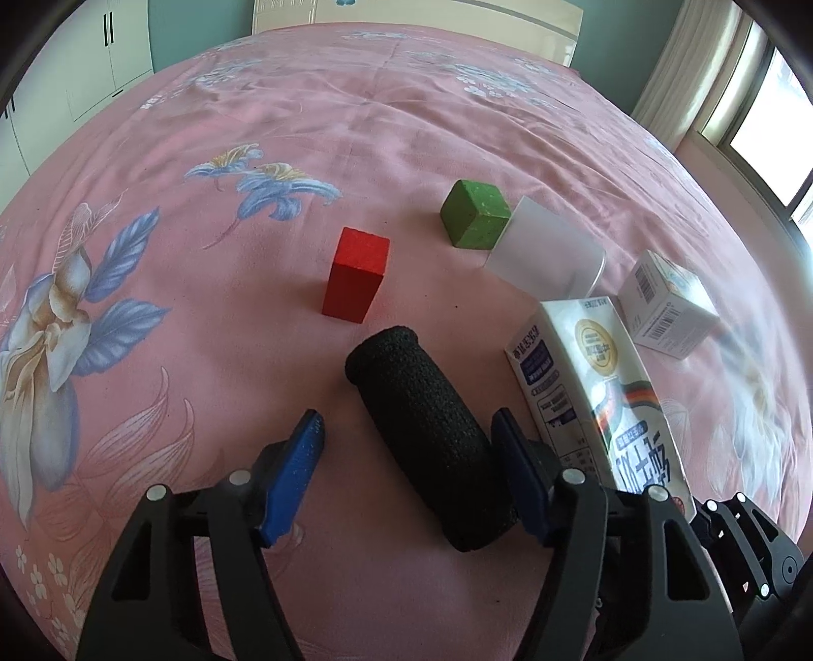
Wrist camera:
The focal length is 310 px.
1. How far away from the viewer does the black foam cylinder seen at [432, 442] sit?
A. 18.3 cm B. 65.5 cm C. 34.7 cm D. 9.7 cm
D
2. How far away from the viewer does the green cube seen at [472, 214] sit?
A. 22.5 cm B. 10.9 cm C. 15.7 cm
C
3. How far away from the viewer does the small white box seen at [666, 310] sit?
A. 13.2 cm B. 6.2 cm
A
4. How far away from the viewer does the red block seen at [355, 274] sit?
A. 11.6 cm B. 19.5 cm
A
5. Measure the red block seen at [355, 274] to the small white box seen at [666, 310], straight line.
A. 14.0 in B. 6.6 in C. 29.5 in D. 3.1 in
B
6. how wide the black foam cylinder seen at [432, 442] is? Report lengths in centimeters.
3.1 cm
